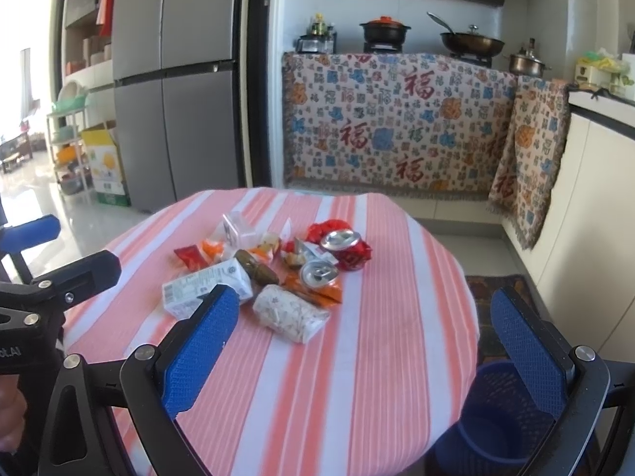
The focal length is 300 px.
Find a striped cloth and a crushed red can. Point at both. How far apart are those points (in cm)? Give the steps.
Striped cloth: at (293, 426), depth ≈ 22.8 cm
Crushed red can: at (347, 245), depth ≈ 45.2 cm
Difference in the image plane ≈ 15.9 cm
Depth difference = 45.2 − 22.8 = 22.4 cm
Total distance = √(difference in the image plane² + depth difference²) = √(15.9² + 22.4²) = 27.5 cm
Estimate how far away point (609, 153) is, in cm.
59.3
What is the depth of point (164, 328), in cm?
30.8
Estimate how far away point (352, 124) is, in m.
1.187
